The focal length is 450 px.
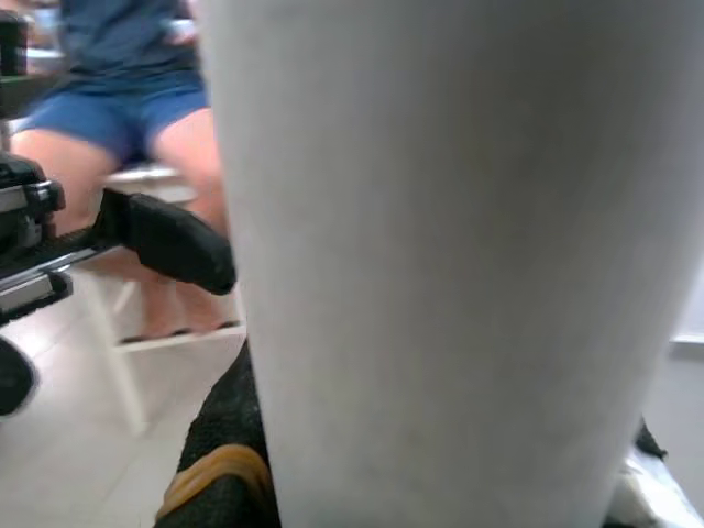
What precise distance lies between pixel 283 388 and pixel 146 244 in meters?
0.129

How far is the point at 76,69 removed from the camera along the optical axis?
0.941m

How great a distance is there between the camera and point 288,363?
0.209 feet

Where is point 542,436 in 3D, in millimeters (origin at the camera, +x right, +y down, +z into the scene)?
(25, 24, 61)

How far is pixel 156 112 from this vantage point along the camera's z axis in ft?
3.040

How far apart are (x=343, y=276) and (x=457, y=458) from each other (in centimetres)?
3.0

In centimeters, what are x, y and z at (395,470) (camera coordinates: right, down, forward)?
(0.6, 3.1, 6.4)

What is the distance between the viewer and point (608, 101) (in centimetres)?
4.4

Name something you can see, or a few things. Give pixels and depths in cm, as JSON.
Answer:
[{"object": "leg", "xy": [441, 254], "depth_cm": 5.1}, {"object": "seated person", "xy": [121, 99], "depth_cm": 95.2}]

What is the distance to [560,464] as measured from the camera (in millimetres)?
63

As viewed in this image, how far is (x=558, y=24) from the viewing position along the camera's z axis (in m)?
0.041

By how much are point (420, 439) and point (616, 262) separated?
3.4cm

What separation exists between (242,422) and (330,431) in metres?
0.015

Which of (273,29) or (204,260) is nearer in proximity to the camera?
(273,29)

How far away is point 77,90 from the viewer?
3.091 feet

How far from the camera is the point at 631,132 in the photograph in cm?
4.6

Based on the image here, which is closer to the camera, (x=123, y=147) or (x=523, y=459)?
(x=523, y=459)

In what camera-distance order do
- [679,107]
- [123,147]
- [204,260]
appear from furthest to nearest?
[123,147]
[204,260]
[679,107]
